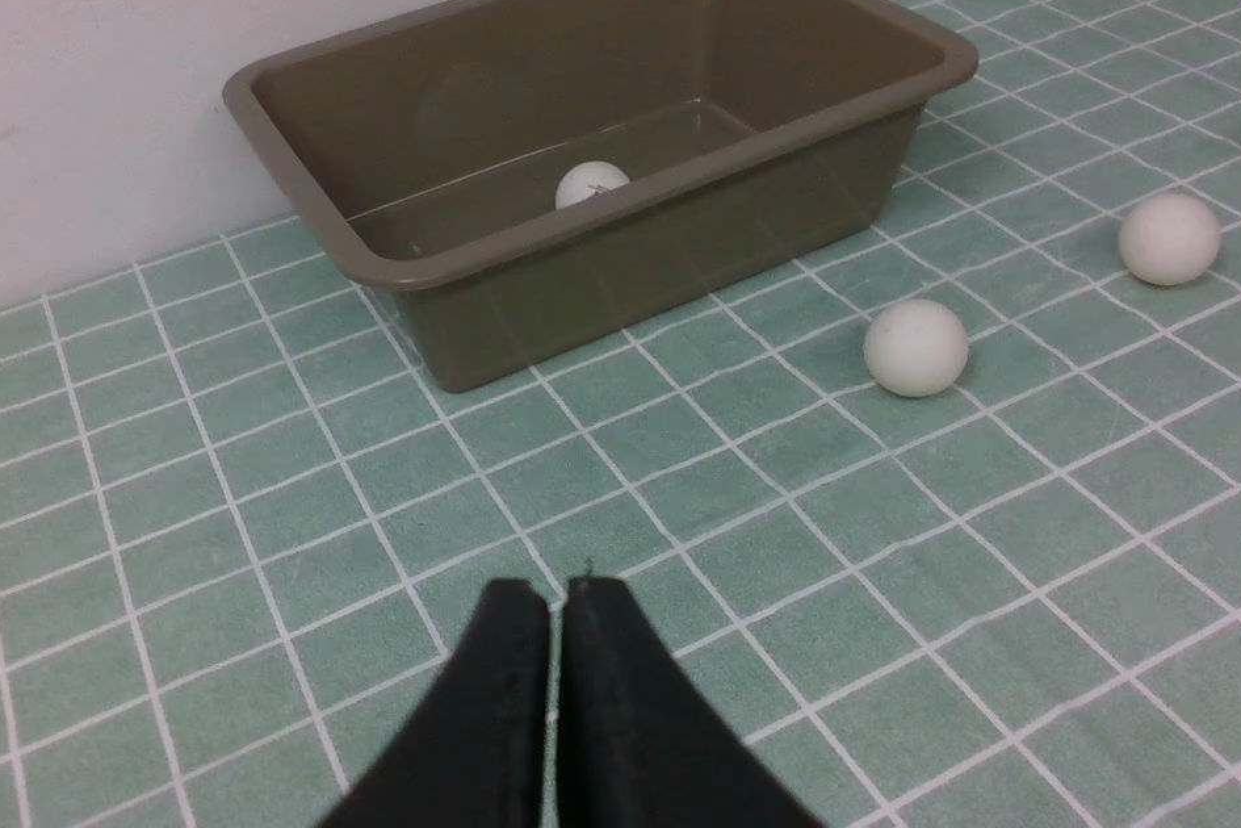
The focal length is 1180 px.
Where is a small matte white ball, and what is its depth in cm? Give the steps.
Pixel: (917, 333)
Endpoints: (863, 348), (968, 348)
Apparent size = 968 - 863 = 105 px
Physical size ≈ 4.1 cm
Distance from the camera = focal length * physical size / apparent size = 1180 * 4.1 / 105 = 46.1 cm
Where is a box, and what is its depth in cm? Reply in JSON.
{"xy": [688, 61], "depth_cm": 70.0}
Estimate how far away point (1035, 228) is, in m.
0.58
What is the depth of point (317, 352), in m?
0.57
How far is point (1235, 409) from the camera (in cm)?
47.4
